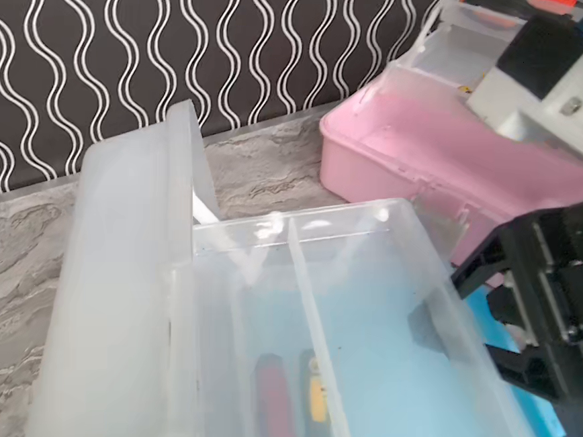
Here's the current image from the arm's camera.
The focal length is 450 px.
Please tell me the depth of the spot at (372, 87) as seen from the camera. Approximately 0.524 meters.
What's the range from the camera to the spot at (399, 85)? It's roughly 0.524 meters from the lens.
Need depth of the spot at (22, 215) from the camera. Around 0.417 meters.
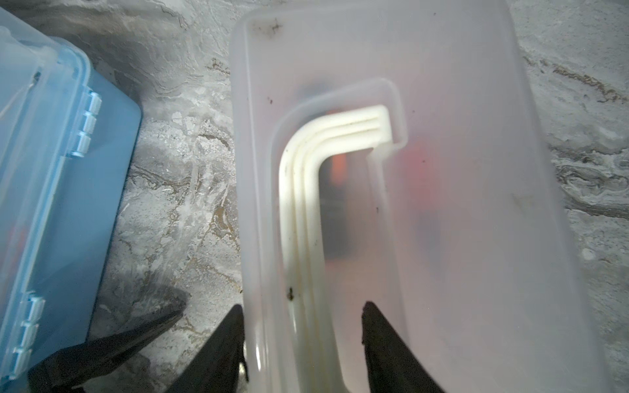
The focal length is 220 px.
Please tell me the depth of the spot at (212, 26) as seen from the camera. Approximately 0.253 meters.
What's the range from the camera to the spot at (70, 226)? It's roughly 0.179 meters from the lens.
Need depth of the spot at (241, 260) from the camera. Around 0.214 meters.
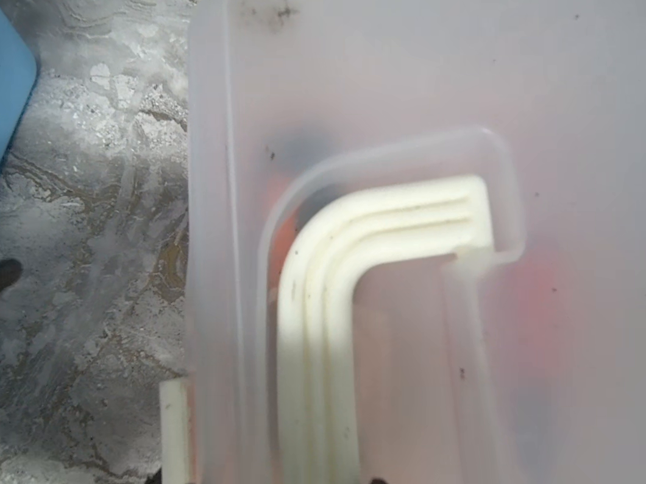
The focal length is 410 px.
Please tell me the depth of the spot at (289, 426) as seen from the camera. Approximately 0.086 meters.
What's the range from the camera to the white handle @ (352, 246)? It's roughly 0.101 meters from the lens.
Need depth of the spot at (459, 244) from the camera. Around 0.105 meters.
